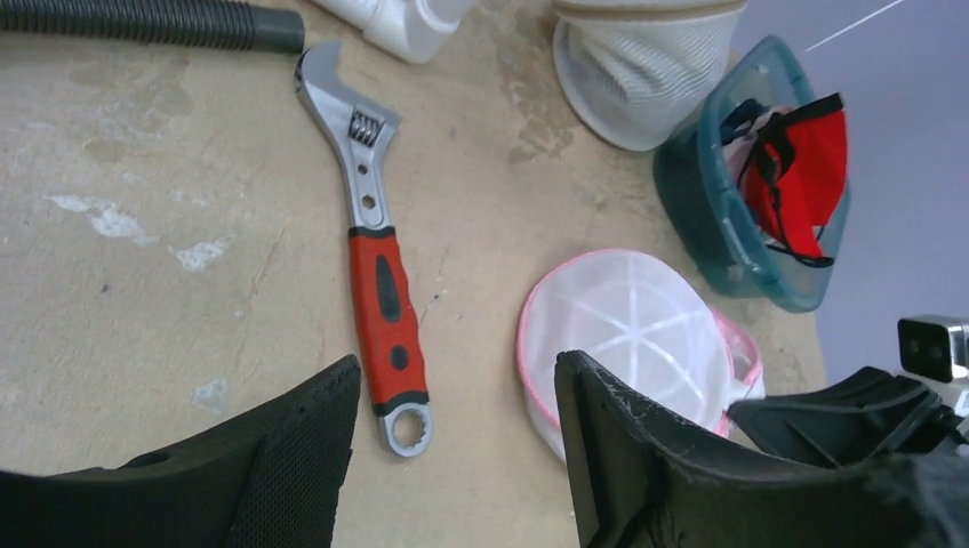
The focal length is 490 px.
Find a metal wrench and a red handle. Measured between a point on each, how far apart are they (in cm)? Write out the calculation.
Metal wrench: at (358, 125), depth: about 30.0 cm
Red handle: at (378, 279), depth: about 28.3 cm
Gap across the image: about 9.6 cm
Depth gap = 30.0 - 28.3 = 1.7 cm
Distance = sqrt(gap across the image^2 + depth gap^2) = sqrt(9.6^2 + 1.7^2) = 9.7 cm
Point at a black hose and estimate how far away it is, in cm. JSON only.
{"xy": [207, 23], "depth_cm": 25.0}
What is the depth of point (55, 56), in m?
0.225
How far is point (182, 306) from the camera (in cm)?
23.4
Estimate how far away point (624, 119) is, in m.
0.434
